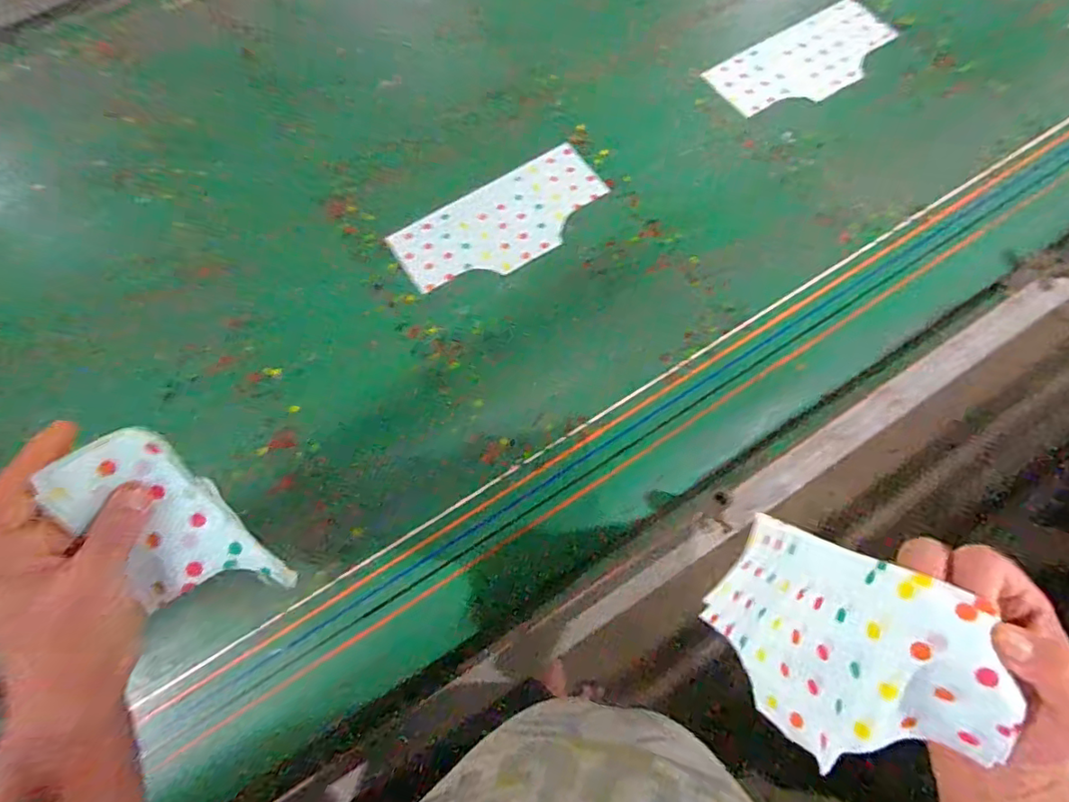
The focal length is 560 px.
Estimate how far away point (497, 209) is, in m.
0.738
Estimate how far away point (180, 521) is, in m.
0.355
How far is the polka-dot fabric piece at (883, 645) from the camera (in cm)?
40.2
